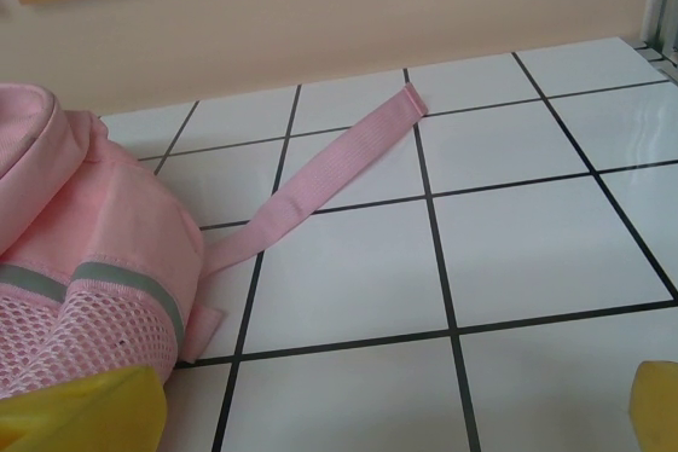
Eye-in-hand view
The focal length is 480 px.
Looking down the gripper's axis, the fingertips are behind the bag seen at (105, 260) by 9 cm.
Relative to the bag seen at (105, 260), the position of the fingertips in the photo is lower.
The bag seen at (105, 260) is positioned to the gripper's left.
